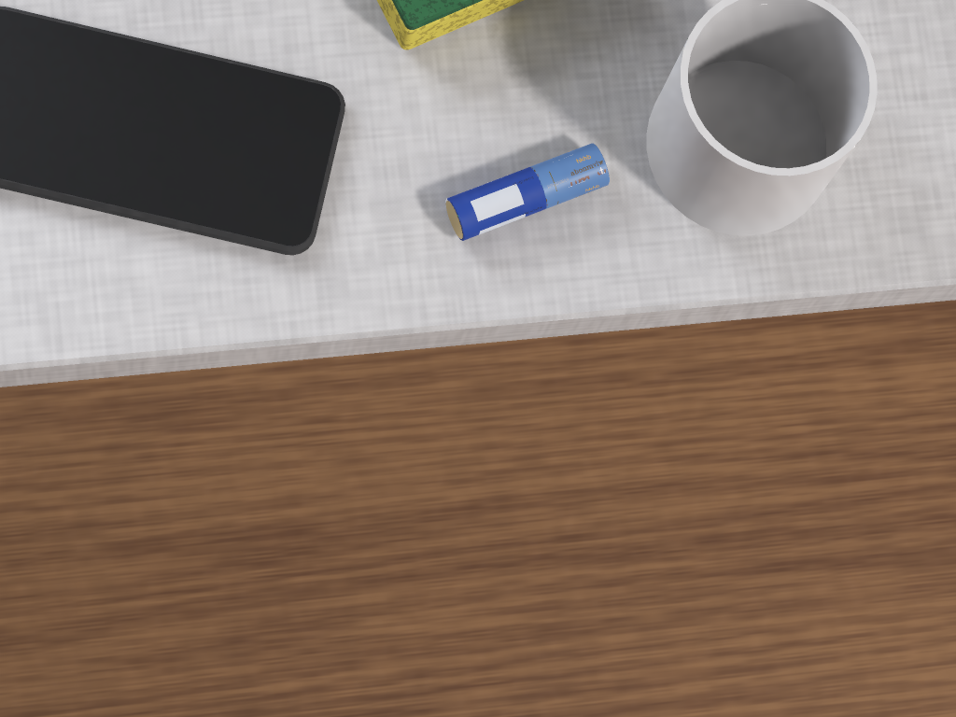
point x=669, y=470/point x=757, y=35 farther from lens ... Point x=669, y=470.
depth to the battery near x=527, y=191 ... 1.21 m.
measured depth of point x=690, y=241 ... 1.24 m.
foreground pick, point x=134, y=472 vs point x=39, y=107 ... Point x=39, y=107.
